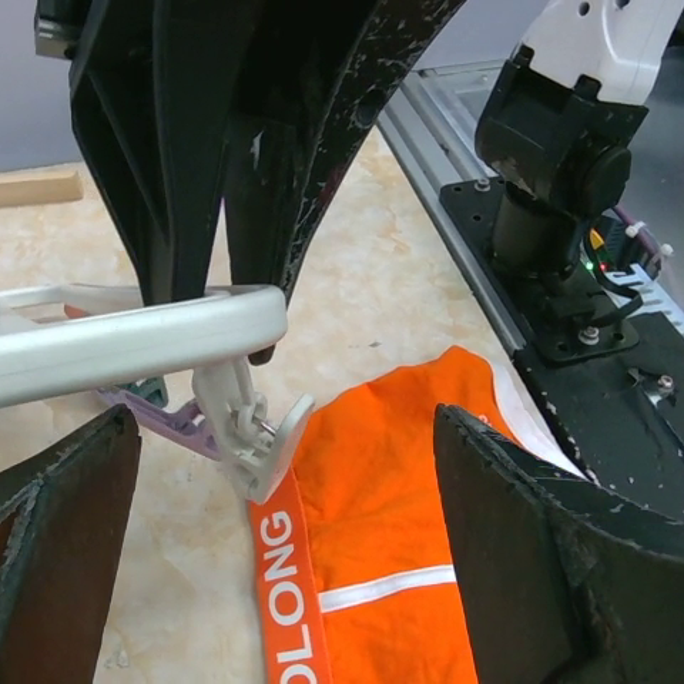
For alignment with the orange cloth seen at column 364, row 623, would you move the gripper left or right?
right

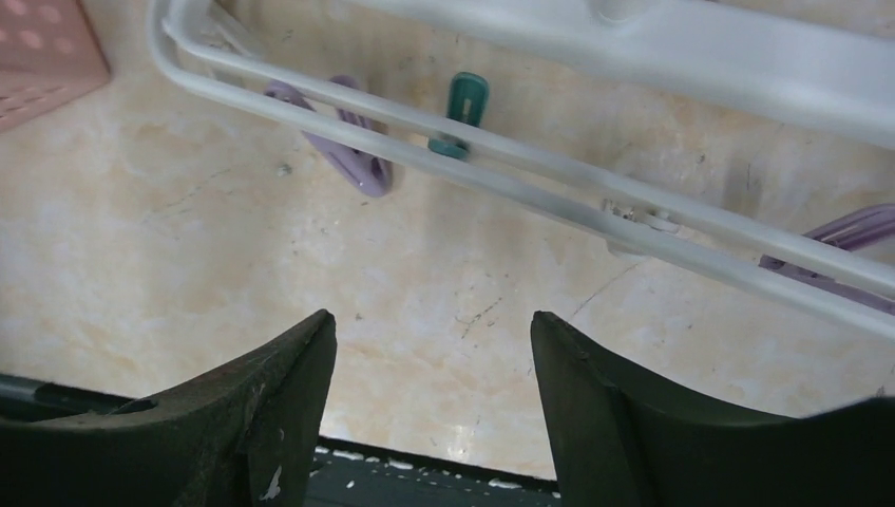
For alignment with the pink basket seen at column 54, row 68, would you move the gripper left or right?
left

